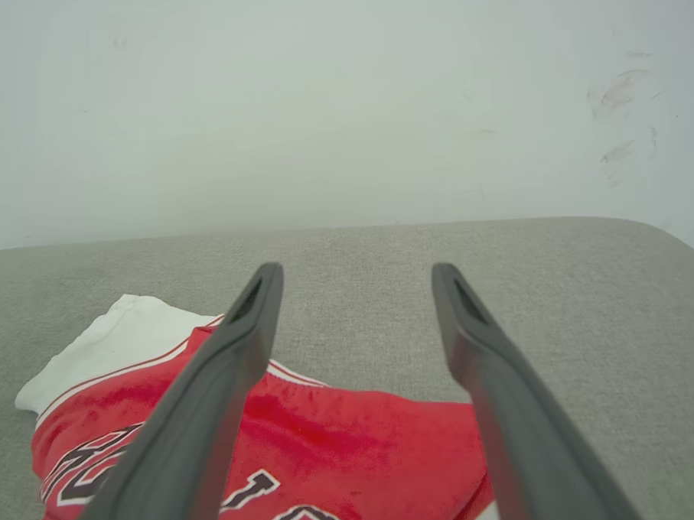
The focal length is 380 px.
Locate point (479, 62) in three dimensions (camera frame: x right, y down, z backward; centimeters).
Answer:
(19.0, -28.5, -52.5)

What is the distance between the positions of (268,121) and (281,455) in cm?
52.5

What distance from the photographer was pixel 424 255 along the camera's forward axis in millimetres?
407

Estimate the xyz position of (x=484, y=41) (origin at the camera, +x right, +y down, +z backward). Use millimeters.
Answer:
(193, -307, -510)

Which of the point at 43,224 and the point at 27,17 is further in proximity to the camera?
the point at 43,224

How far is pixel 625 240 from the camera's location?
408 millimetres

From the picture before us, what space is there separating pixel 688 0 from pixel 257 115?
2.052 ft

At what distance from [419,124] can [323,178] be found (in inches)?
7.12

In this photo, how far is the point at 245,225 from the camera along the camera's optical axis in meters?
0.70

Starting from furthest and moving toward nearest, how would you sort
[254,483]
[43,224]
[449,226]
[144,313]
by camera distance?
[43,224]
[449,226]
[144,313]
[254,483]

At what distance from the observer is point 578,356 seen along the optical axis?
0.27 meters

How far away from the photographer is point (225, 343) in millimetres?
79

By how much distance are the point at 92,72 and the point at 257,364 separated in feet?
2.30

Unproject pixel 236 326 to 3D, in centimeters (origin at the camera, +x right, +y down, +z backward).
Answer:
(-2.5, 1.5, -8.4)

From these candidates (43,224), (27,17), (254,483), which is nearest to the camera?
(254,483)

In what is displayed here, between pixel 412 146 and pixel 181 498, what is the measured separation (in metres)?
0.60

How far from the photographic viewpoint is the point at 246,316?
87mm

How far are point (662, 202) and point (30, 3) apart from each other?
1055 millimetres

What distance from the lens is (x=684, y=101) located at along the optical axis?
0.52 meters

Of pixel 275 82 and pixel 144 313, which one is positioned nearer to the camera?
pixel 144 313

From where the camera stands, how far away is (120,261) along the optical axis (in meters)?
0.47

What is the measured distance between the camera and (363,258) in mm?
413

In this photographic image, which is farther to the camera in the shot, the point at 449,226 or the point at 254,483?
the point at 449,226
